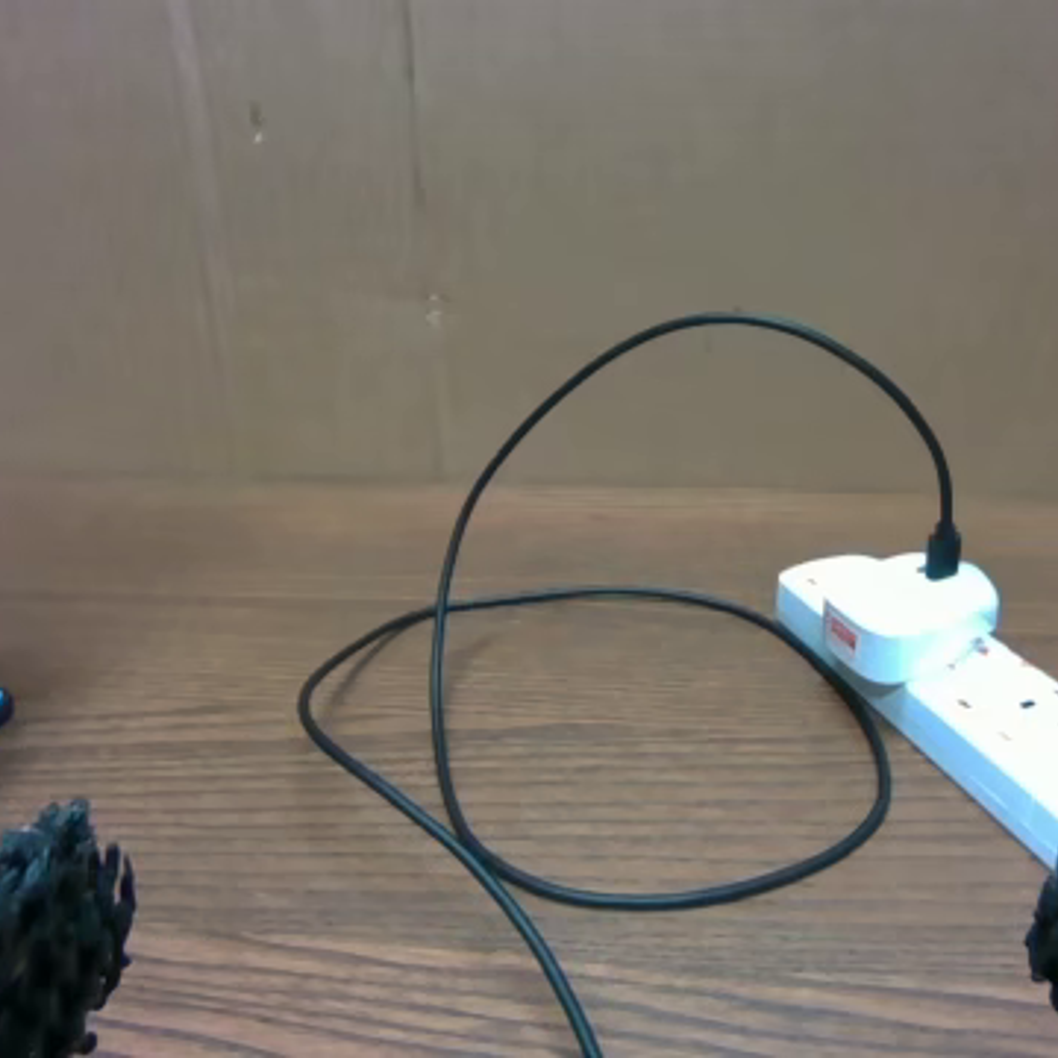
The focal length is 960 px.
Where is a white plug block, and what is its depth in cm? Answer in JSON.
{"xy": [1056, 768], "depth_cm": 33.7}
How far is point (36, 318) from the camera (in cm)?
63.4
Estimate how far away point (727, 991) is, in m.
0.29
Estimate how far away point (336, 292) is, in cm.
60.3
